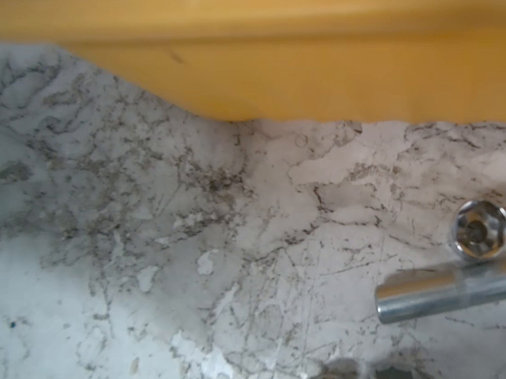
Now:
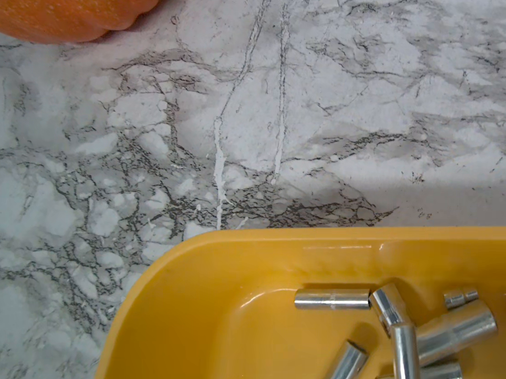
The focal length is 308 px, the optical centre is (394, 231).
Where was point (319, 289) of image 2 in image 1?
out of view
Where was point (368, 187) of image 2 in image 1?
out of view
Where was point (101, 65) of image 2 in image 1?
out of view
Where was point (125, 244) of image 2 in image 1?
out of view
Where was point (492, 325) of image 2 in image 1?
out of view
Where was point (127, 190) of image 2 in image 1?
out of view
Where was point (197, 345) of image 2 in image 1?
out of view
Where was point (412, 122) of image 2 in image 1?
out of view
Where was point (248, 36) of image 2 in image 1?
out of view
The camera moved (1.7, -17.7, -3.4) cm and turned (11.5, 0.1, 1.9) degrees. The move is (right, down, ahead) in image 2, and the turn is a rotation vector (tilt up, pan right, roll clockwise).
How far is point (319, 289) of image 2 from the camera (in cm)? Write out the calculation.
In image 1: out of view, so can't triangulate
Depth ≈ 19.1 cm
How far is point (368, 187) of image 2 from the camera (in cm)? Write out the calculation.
In image 1: out of view, so can't triangulate
Depth ≈ 21.5 cm
